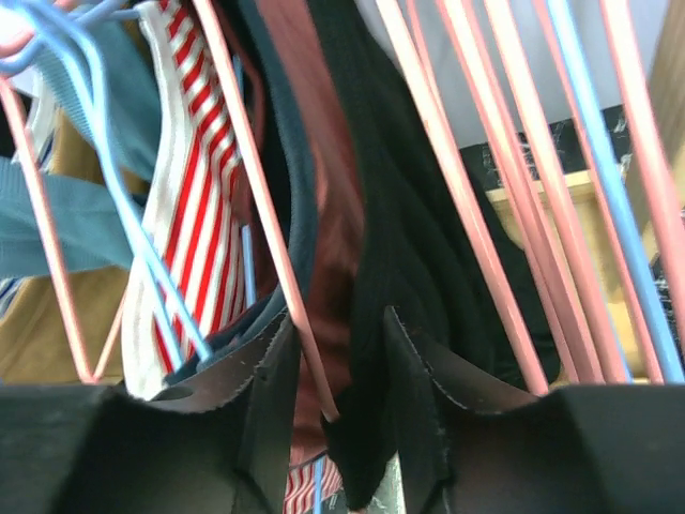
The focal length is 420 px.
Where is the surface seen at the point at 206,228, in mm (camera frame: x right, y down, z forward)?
(-69, -16, 206)

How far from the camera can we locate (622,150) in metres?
0.499

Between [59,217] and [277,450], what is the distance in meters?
0.160

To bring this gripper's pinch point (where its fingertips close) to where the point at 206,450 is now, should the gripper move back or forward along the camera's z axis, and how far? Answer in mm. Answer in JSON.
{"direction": "back", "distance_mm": 95}

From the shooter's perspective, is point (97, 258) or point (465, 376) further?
point (97, 258)

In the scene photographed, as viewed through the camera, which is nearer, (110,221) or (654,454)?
(654,454)

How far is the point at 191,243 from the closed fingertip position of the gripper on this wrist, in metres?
0.093

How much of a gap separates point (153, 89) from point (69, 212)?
0.074 metres

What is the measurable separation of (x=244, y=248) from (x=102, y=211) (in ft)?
0.231

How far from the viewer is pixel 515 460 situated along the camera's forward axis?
44 mm

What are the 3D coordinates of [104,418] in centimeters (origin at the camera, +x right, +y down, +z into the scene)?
(-2.0, 1.3, 3.5)

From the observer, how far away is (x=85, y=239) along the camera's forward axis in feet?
0.659

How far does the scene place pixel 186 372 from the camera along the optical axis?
0.497 feet

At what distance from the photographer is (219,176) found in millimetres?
225

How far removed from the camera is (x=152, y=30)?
193 mm

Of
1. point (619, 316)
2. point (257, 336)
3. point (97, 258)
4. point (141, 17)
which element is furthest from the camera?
point (619, 316)

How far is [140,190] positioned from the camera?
24.0 cm

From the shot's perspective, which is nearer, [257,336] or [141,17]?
[257,336]

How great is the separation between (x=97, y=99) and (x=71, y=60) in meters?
0.015

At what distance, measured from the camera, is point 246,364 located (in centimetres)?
9.1

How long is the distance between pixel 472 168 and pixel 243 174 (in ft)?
1.408

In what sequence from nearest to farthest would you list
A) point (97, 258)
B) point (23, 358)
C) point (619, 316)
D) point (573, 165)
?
point (97, 258)
point (23, 358)
point (619, 316)
point (573, 165)

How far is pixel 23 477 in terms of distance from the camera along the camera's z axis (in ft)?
0.098

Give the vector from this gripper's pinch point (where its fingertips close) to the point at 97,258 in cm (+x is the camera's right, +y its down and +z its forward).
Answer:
(-12.8, -2.1, 6.8)

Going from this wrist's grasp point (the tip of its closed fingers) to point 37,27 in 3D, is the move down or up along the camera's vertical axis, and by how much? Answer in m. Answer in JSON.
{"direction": "up", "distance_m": 0.091}

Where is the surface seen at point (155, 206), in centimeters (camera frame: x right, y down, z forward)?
(-8.8, -2.6, 19.3)
